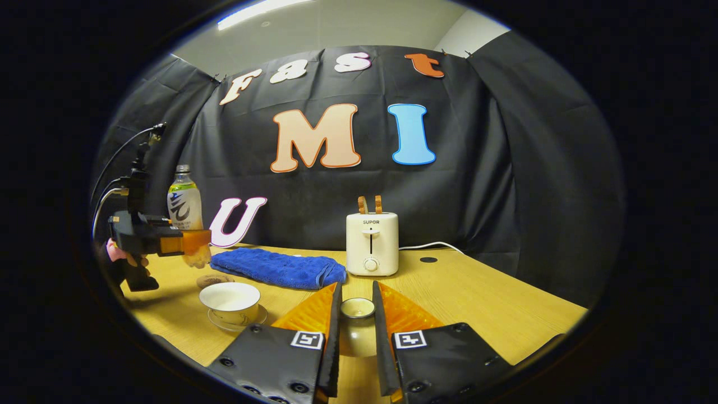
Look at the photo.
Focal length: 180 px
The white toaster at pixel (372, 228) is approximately thirteen centimetres in width.
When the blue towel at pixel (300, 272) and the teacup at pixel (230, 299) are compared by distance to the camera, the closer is the teacup.
